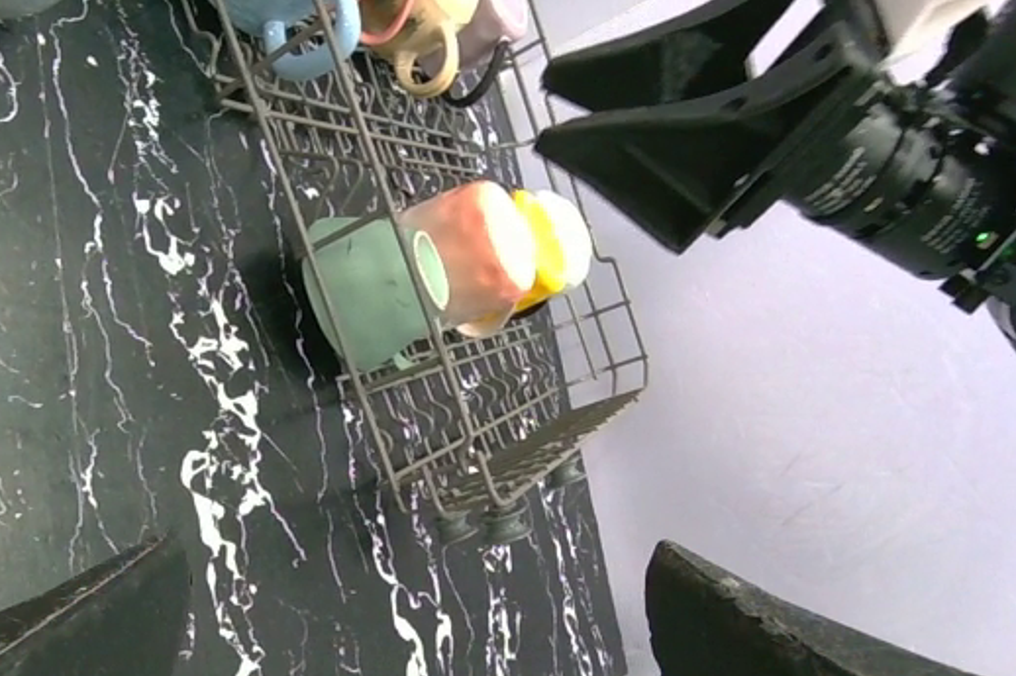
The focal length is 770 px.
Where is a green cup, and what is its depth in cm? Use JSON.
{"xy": [365, 275], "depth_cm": 42.9}
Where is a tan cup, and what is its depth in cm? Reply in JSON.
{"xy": [444, 8], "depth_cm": 56.1}
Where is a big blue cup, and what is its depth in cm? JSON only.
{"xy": [265, 8], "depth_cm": 44.8}
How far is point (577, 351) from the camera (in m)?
0.858
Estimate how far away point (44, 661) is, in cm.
9.3
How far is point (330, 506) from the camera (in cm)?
45.0
